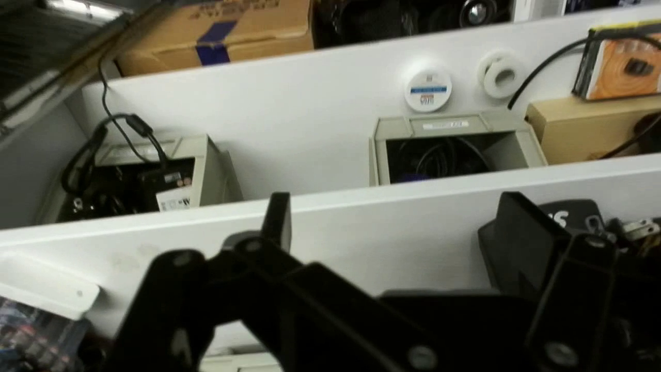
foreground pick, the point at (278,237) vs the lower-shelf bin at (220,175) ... point at (278,237)
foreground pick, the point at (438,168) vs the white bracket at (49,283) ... white bracket at (49,283)
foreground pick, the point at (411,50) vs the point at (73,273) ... point at (73,273)
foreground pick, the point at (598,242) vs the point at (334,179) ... point at (598,242)
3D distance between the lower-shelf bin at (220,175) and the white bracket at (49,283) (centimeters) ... 29.1
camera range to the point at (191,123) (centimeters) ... 59.4
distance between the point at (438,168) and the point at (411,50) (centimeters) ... 17.0
